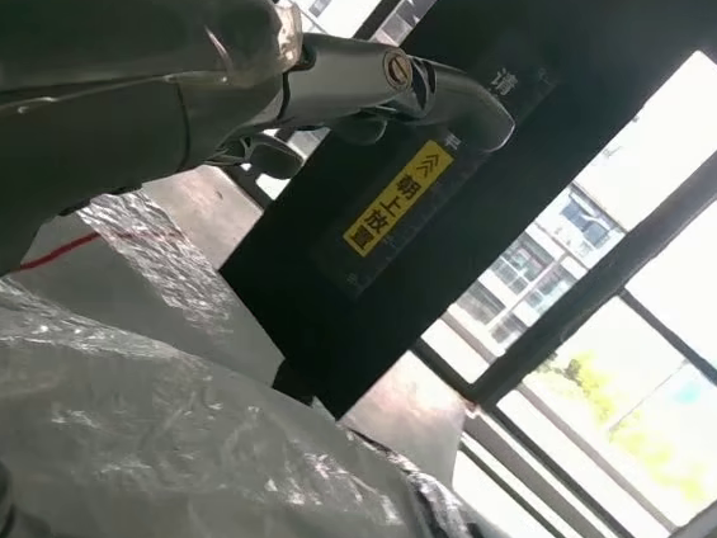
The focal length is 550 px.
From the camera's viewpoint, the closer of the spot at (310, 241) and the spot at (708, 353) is the spot at (310, 241).
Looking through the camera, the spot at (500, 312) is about 2.65 meters away.
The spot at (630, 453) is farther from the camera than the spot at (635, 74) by 2.29 meters.
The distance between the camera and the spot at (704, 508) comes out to 2.56 meters.
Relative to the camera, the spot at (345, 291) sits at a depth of 0.41 meters.
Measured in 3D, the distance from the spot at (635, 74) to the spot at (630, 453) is 2.76 meters.
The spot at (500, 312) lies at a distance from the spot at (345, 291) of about 2.36 meters.
